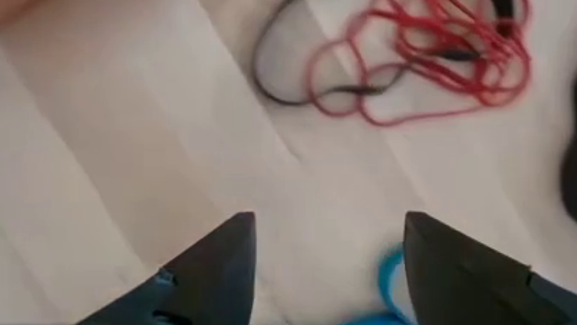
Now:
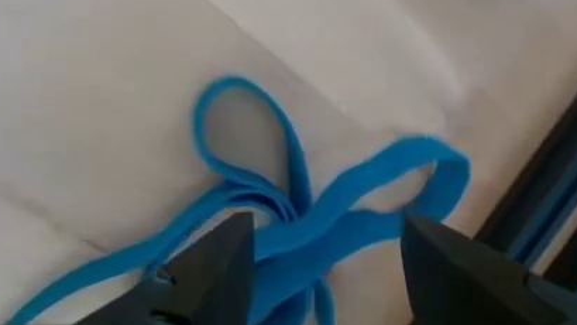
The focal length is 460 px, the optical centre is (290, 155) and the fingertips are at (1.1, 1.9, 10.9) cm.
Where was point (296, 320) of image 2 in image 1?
out of view
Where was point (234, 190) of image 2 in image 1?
[393, 321]
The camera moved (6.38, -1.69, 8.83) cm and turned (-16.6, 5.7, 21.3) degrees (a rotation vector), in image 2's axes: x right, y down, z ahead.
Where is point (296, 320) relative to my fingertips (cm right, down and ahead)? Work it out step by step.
Match in image 1: out of view, so can't triangulate
Estimated depth: about 17.6 cm
Right of the camera = (x - centre x) * depth / focal length = (296 - 290) * 17.6 / 460 = 0.2 cm
Down from the camera = (y - centre y) * depth / focal length = (320 - 155) * 17.6 / 460 = 6.3 cm
From the fingertips = (right, down, depth) - fingertips = (0.2, 6.3, 17.6) - (1.1, 1.9, 10.9) = (-0.9, 4.4, 6.7) cm
If I closed now, would that point be between the fingertips? no
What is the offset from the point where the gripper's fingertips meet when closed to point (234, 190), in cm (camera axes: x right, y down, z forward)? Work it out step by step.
Match in image 1: (393, 321)
Lens distortion: small
Without the rotation = (393, 321) rotated by (16.6, -5.7, -21.3) degrees = (369, 145)
Shift in x = 369 - 234 = 135 px
Pixels from centre = 369 - 290 = 79 px
Depth = (focal length * move right - pixels from centre * move ahead) / shift = (460 * 6.38 - 79 * 8.83) / 135 = (2934.8 - 697.57) / 135 = 2237.23 / 135 = 16.6 cm
Right of the camera = (x - centre x) * depth / focal length = (234 - 290) * 16.6 / 460 = -2.0 cm
Down from the camera = (y - centre y) * depth / focal length = (190 - 155) * 16.6 / 460 = 1.3 cm
From the fingertips = (right, down, depth) - fingertips = (-2.0, 1.3, 16.6) - (1.1, 1.9, 10.9) = (-3.1, -0.6, 5.7) cm
If I closed now, would that point be between the fingertips? no
